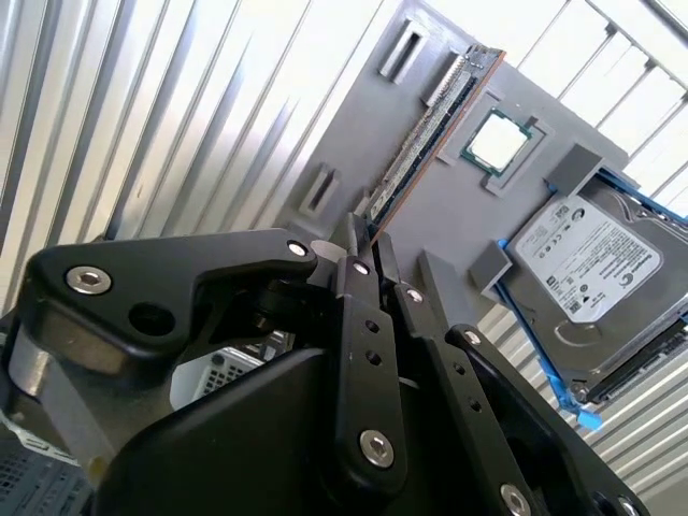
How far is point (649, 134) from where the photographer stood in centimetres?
31.2

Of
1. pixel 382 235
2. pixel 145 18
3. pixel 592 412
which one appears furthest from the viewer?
pixel 145 18

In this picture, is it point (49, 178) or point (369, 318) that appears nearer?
point (369, 318)

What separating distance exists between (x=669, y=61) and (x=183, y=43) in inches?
13.04

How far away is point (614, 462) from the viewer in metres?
0.504

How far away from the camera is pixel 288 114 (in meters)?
0.305

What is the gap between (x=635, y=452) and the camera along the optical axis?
1.629ft

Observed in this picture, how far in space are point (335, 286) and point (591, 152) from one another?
0.860 ft

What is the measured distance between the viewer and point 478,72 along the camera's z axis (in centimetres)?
13.3

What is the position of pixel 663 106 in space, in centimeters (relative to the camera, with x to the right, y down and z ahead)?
(23.1, -10.8, 30.3)

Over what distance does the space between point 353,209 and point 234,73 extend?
12.8 cm

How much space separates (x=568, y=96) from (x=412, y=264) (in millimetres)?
169

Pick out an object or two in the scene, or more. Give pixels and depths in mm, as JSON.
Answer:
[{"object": "ram", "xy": [436, 133], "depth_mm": 140}]

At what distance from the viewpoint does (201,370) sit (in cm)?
31.1

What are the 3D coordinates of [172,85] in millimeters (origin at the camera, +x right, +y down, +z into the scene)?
(-120, -121, 298)

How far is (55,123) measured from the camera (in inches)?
12.30

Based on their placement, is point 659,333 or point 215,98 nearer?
point 659,333

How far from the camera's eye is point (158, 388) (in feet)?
0.218
